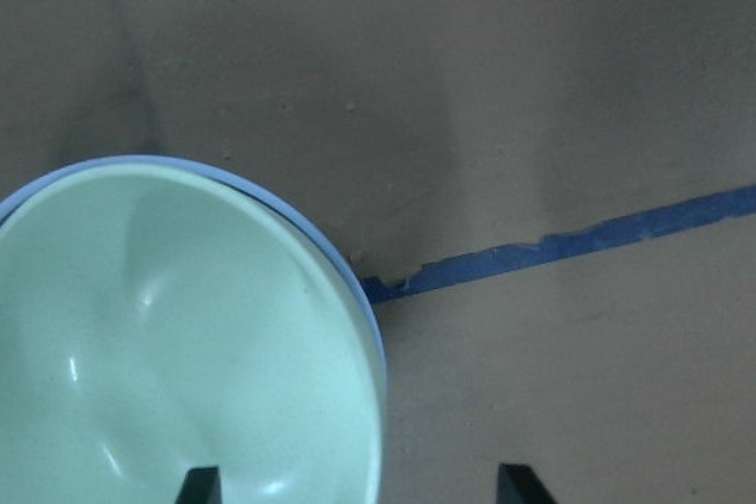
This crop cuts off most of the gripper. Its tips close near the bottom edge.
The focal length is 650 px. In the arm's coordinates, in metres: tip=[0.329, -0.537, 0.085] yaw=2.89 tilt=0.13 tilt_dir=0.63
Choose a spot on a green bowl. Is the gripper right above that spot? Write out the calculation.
Green bowl: at (155, 330)
Spot straight below the gripper: (360, 374)
Gap right in the image ≈ -0.071 m
Gap up in the image ≈ 0.022 m
Image right, in the arm's axes = (cos(yaw), sin(yaw)) = (cos(2.89), sin(2.89)) = (-0.969, 0.249)
Image up, in the arm's axes = (-sin(yaw), cos(yaw)) = (-0.249, -0.969)
Move = gap right × image right + gap up × image up = -0.071 × (-0.969, 0.249) + 0.022 × (-0.249, -0.969) = (0.063, -0.039) m
Goal = tip + move = (0.329, -0.537) + (0.063, -0.039) = (0.392, -0.576) m
Length of the move = √(0.063² + (-0.039)²) = 0.074 m
Lined up (within 0.02 m)? 0.074 ≥ 0.02, so no
